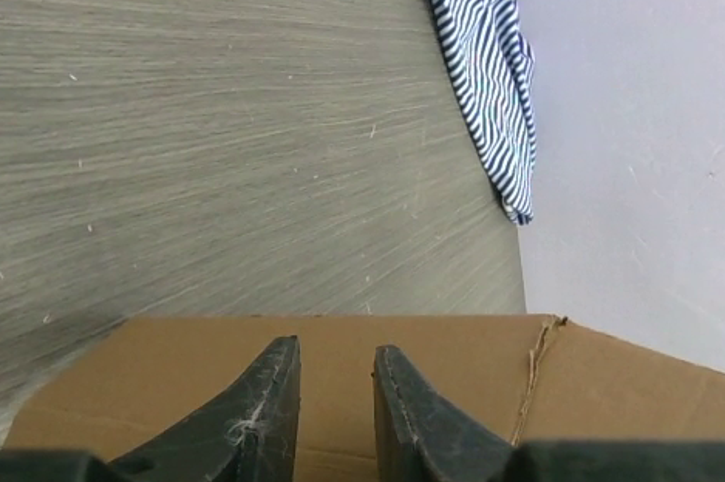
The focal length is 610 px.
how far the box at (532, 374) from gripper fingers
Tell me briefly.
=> Measured at the fingertips, my distance to the box at (532, 374) is 0.051 metres.
